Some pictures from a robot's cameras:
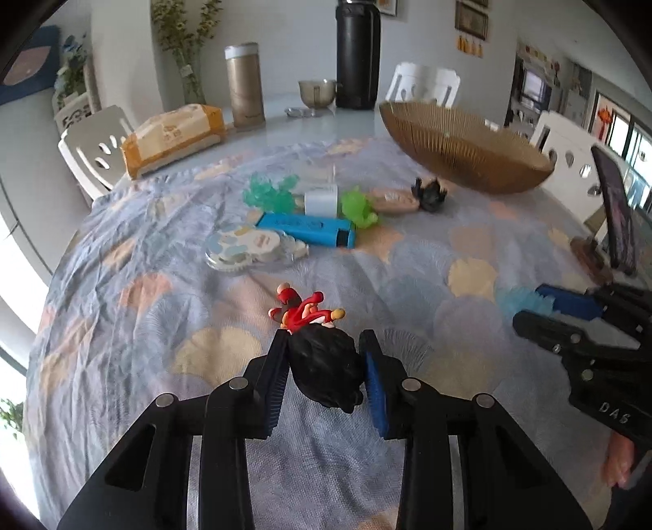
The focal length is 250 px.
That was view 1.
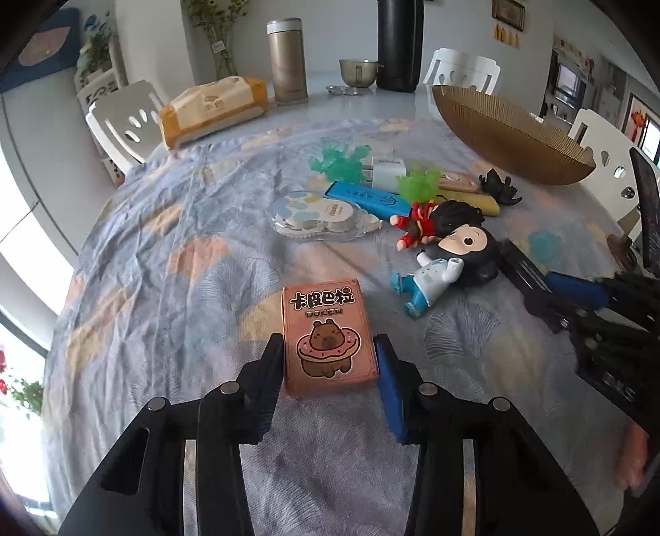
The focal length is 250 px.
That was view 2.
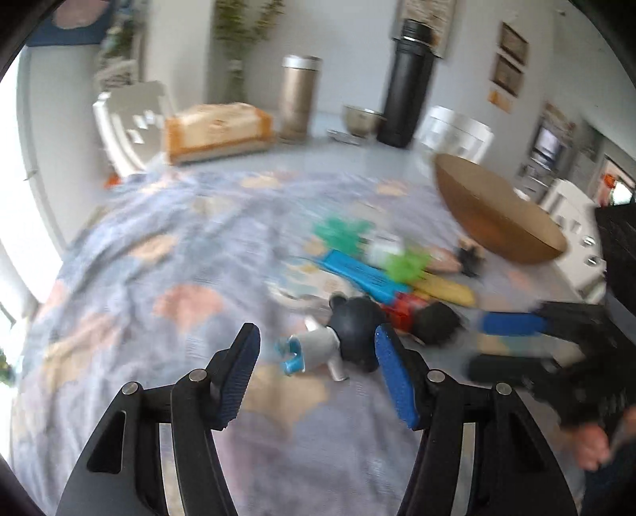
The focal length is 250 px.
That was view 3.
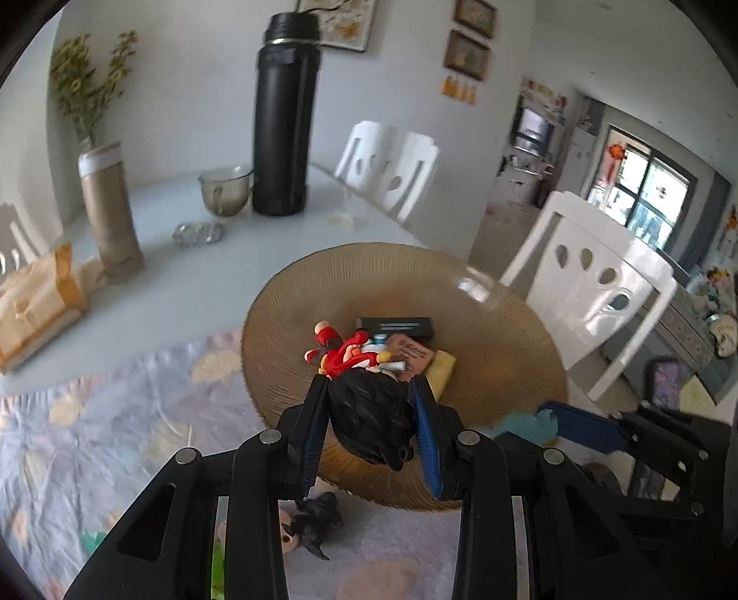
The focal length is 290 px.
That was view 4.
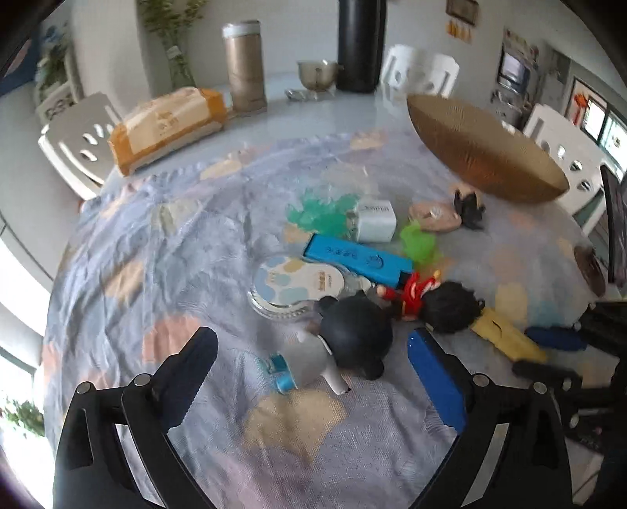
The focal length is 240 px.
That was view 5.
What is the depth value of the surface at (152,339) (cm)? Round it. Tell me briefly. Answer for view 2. Depth: 13 centimetres.
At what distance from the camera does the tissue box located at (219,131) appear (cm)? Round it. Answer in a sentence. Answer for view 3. I'd say 34 centimetres.
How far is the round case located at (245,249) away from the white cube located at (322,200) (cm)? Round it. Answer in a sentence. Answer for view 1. My estimate is 8 centimetres.
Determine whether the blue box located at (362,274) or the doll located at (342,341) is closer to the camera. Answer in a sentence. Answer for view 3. The doll is closest.
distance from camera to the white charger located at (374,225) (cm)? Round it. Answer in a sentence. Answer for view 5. It's 17 centimetres away.
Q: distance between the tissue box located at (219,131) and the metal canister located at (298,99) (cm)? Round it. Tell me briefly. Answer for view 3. ~18 centimetres
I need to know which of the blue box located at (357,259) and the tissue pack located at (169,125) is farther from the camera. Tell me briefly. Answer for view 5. The tissue pack.
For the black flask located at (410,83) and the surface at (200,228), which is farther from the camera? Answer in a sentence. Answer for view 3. The black flask located at (410,83) is the farther one.
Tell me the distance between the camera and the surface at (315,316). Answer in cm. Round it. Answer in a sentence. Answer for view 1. It's roughly 12 centimetres from the lens.
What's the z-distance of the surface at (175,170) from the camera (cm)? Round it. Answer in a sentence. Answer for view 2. I'd estimate 27 centimetres.
